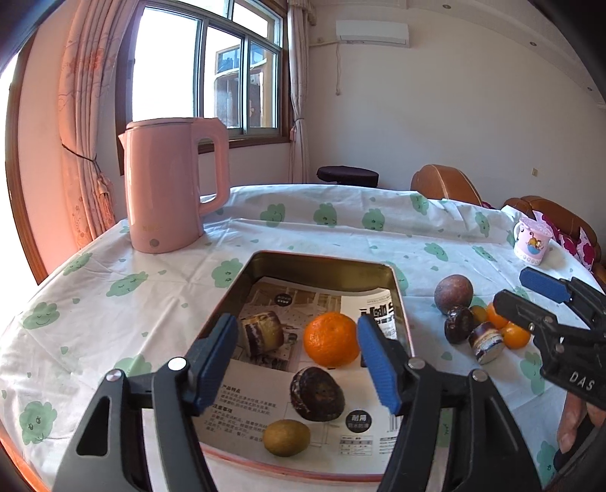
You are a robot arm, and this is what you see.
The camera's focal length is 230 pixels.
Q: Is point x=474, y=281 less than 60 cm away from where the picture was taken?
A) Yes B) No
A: A
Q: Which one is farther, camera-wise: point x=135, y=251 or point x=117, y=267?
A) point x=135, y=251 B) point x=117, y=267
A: A
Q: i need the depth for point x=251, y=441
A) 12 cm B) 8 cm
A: A
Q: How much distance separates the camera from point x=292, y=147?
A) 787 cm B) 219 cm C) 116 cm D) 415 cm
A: B
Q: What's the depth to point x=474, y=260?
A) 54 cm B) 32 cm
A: B
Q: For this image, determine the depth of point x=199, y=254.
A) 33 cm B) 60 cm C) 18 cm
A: A
